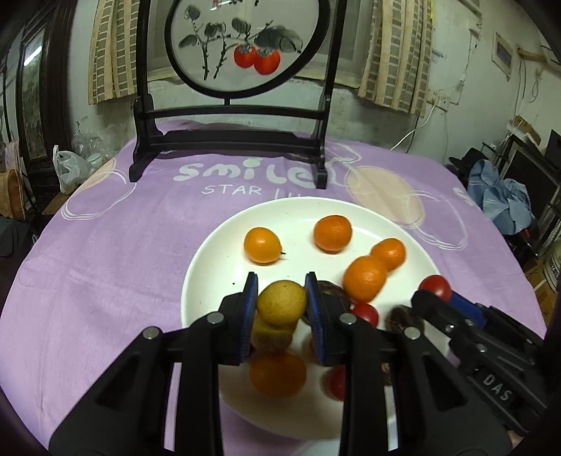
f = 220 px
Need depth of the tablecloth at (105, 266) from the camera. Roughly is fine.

Roughly 18 cm.

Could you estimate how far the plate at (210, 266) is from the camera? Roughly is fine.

Roughly 19 cm.

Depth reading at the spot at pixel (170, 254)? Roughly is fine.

Roughly 22 cm.

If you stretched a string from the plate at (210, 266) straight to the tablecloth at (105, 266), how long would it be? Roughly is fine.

Roughly 14 cm.

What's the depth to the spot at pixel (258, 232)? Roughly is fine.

Roughly 21 cm.

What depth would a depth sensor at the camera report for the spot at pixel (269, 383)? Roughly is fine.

Roughly 11 cm.

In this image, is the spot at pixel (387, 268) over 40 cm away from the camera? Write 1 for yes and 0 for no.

0

